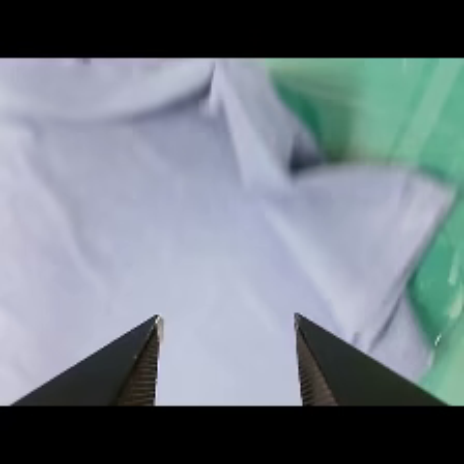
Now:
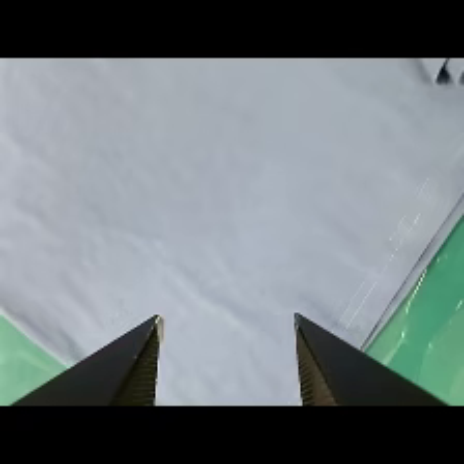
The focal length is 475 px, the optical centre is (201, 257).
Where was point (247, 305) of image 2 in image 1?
out of view
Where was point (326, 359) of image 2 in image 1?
on the gripper
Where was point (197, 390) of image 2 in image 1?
out of view
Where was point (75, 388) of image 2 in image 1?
on the gripper
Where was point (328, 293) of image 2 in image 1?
out of view
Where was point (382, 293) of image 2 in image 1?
out of view
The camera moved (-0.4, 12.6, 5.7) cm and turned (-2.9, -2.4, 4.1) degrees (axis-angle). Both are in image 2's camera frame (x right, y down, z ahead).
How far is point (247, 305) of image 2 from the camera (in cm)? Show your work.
Match in image 1: out of view, so can't triangulate
Depth by eye: about 33.8 cm
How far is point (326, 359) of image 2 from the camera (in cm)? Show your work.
Match in image 1: it moves with the camera, so can't triangulate
Depth by eye: about 13.0 cm
